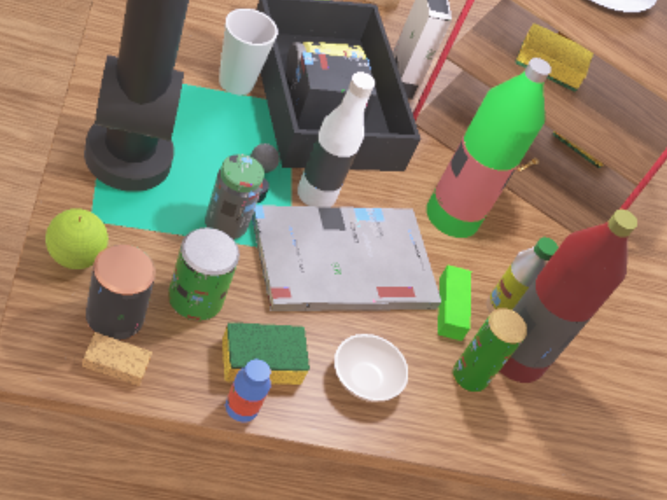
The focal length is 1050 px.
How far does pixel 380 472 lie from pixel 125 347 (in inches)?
42.20

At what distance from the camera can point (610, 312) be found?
159.1 centimetres

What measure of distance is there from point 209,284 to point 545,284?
42.5 centimetres

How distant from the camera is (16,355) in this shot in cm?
126.6

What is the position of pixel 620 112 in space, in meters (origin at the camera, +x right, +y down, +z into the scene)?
(0.445, -0.213, 1.647)

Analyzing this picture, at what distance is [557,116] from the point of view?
62.89 inches

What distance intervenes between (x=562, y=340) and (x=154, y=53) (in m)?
0.637

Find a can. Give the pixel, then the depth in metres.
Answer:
(119, 291), 1.235 metres

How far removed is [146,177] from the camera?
1.453 m

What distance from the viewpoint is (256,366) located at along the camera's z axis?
1247 millimetres

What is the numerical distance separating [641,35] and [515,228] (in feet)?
1.103

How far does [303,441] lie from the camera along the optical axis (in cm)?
130.5

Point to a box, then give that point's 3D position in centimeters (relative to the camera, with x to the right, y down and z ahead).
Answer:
(116, 359), at (-26.6, 13.4, 127.8)

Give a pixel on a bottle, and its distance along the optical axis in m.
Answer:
(337, 145), 1.451 m

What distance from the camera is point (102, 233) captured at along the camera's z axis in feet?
4.392

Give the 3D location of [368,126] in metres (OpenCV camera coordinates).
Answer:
(0.055, -0.196, 1.685)

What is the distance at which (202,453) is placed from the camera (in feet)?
7.039
